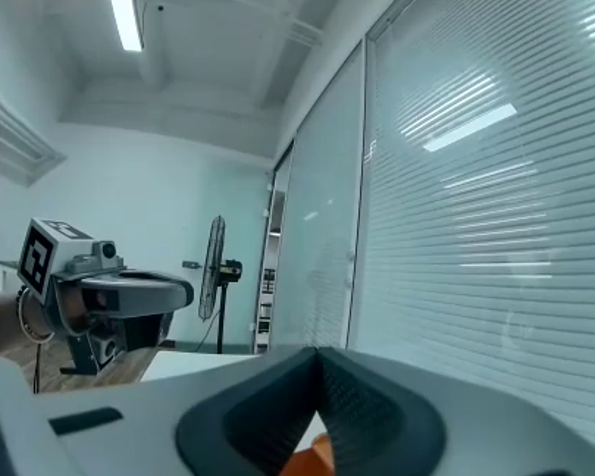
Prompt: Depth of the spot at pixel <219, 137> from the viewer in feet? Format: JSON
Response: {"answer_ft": 8.6}

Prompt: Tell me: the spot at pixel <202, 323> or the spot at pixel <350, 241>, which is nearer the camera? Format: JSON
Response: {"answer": "spot at pixel <350, 241>"}

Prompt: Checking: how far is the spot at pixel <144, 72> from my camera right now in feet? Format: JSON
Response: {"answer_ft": 7.2}

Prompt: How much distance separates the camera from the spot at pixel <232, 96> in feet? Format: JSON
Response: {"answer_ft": 9.0}

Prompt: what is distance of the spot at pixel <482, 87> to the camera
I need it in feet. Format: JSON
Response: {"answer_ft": 1.2}

